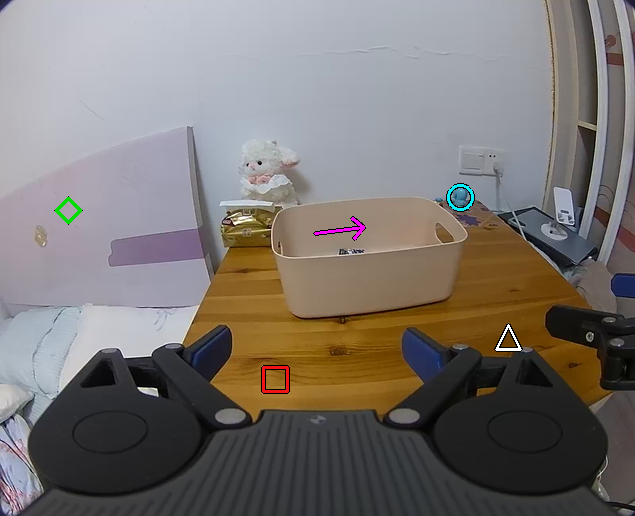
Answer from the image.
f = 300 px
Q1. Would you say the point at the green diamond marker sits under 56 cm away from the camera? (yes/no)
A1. No

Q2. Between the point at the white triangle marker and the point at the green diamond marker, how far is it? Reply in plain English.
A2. From the point at the green diamond marker to the point at the white triangle marker it is 126.8 cm.

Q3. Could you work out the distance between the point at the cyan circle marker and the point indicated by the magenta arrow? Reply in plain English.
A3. Taking depth into account, the point at the cyan circle marker and the point indicated by the magenta arrow are 39.9 cm apart.

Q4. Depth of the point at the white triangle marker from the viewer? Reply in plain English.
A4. The point at the white triangle marker is at a depth of 36.9 cm.

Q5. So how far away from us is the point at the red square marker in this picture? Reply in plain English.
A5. Measured from the camera, the point at the red square marker is 35.7 cm away.

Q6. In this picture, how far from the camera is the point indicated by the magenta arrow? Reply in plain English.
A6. The distance between the lens and the point indicated by the magenta arrow is 57.7 cm.

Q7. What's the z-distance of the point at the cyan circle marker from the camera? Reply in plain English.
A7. In camera coordinates, the point at the cyan circle marker has a depth of 78.0 cm.

